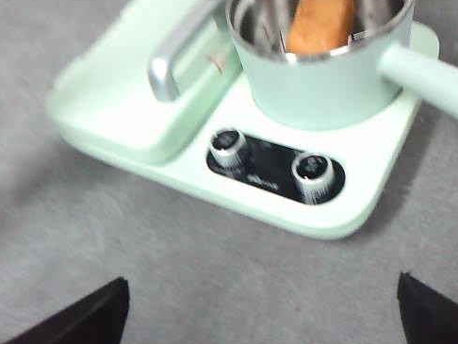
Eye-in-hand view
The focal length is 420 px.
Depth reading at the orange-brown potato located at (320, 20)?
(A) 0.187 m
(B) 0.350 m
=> (B) 0.350 m
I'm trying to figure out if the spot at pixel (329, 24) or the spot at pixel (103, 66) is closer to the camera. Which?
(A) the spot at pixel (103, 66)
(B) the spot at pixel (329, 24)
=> (B) the spot at pixel (329, 24)
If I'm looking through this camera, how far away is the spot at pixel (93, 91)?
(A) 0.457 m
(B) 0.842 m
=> (A) 0.457 m
